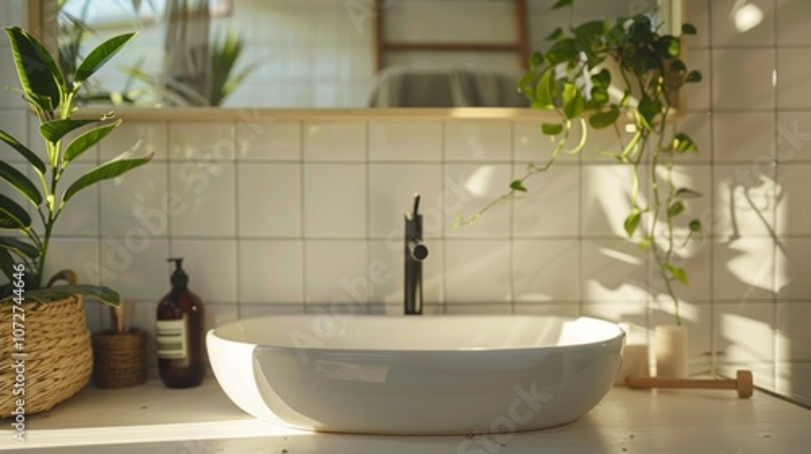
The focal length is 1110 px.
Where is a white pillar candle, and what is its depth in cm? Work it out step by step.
Position in the image: (672, 351)
Opposite edges: (669, 326), (673, 375)
Size in the image = √((673 - 669)² + (375 - 326)²) = 49 px
Physical size ≈ 7.6 cm
Distance = focal length · physical size / size in the image = 1110 · 7.6 / 49 = 172.2 cm
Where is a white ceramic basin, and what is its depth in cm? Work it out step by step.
Position in the image: (416, 370)
Opposite edges: (214, 370), (617, 370)
Size in the image = 617 - 214 = 403 px
Physical size ≈ 51.7 cm
Distance = focal length · physical size / size in the image = 1110 · 51.7 / 403 = 142.4 cm
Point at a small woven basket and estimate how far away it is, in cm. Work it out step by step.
Position in the image: (119, 359)
Opposite edges: (109, 386), (133, 328)
Size in the image = √((133 - 109)² + (386 - 328)²) = 63 px
Physical size ≈ 9.7 cm
Distance = focal length · physical size / size in the image = 1110 · 9.7 / 63 = 170.9 cm
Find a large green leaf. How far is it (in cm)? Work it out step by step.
Position in the image: (104, 174)
Opposite edges: (62, 198), (151, 154)
Size in the image = √((151 - 62)² + (198 - 154)²) = 99 px
Physical size ≈ 14.1 cm
Distance = focal length · physical size / size in the image = 1110 · 14.1 / 99 = 158.1 cm
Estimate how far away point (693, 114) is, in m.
1.80
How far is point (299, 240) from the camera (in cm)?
179.6
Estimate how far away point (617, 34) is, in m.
1.73
